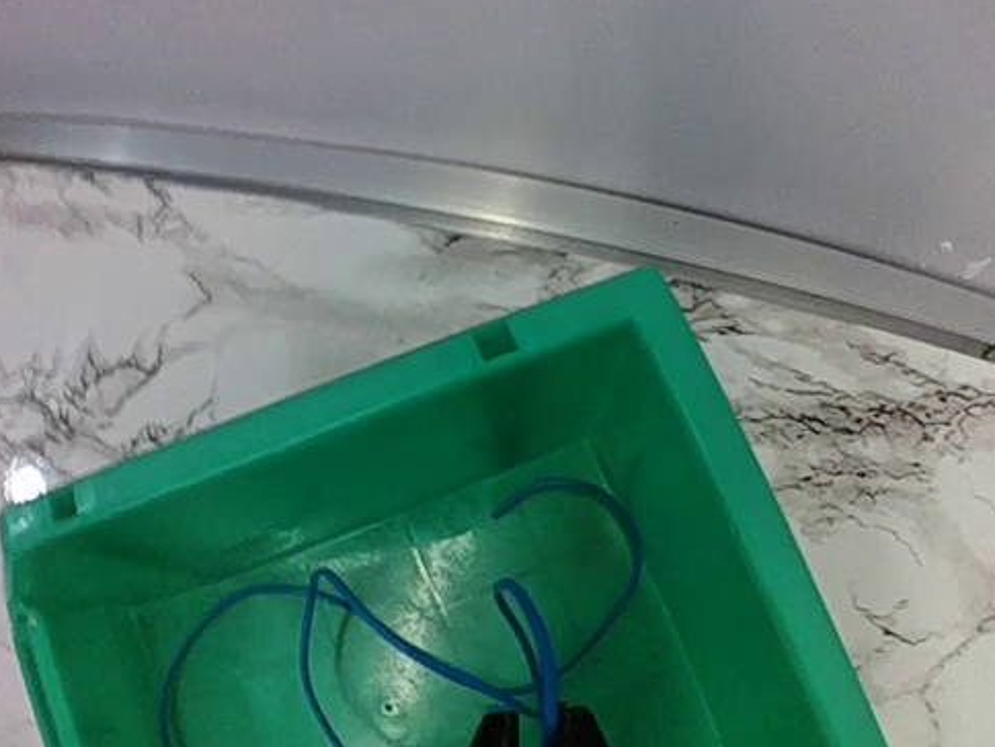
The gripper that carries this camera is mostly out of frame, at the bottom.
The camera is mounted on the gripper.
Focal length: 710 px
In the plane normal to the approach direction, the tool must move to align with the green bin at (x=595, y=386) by 1.4 cm right and 1.7 cm up.
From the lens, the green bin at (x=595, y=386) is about 15.8 cm away.
